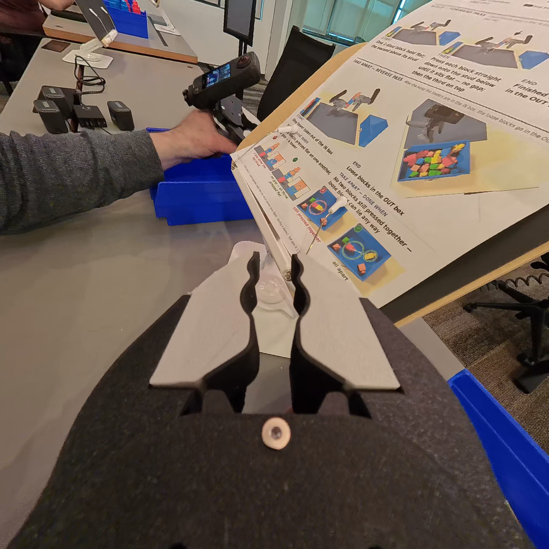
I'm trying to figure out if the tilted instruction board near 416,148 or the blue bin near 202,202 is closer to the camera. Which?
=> tilted instruction board
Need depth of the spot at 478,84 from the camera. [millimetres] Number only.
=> 200
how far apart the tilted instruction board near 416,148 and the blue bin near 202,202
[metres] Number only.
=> 0.353
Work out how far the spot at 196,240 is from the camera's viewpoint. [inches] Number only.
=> 17.8
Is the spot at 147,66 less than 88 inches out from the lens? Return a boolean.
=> true
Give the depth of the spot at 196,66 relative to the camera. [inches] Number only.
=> 56.4
